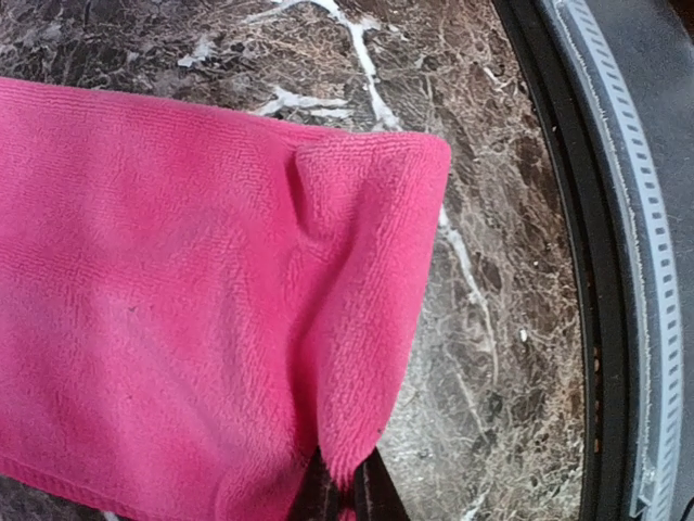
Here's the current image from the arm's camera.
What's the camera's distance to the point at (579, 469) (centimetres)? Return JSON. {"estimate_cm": 15}
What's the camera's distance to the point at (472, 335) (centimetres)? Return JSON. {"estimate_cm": 14}
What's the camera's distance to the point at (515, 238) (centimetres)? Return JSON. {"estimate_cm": 15}
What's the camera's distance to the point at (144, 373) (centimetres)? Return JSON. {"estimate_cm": 9}
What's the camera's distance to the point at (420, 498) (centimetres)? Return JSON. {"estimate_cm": 13}
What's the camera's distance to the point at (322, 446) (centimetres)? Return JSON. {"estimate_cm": 8}
